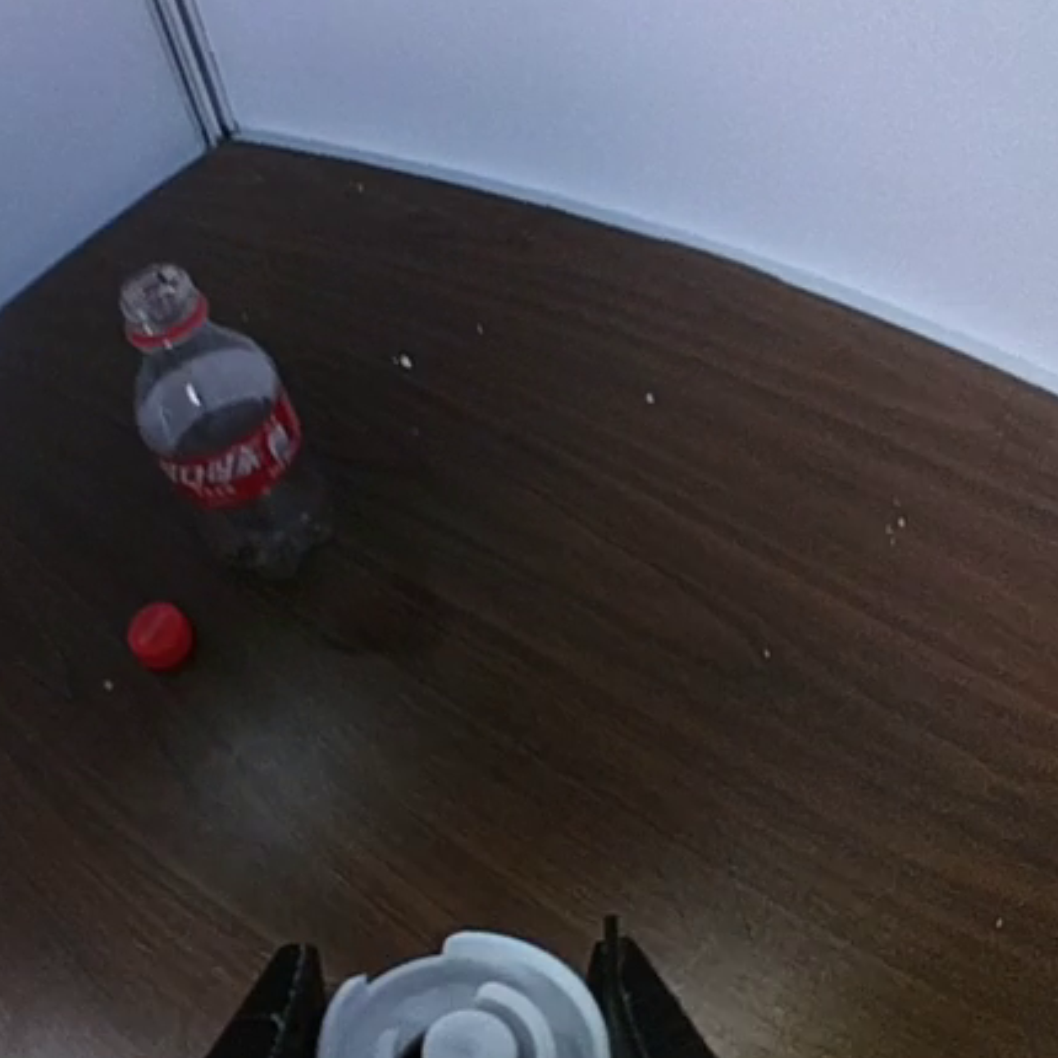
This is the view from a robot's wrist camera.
1. What depth does the camera see the red cap near x=158, y=636 at?
(A) 23.9 cm
(B) 36.7 cm
B
2. How far from the camera would you say the small bottle near x=212, y=407 is?
(A) 51.8 cm
(B) 30.5 cm
(C) 87.9 cm
B
3. Tell me if the small bottle near x=212, y=407 would slide into a 3 cm opening without touching the sides.
(A) Yes
(B) No
B
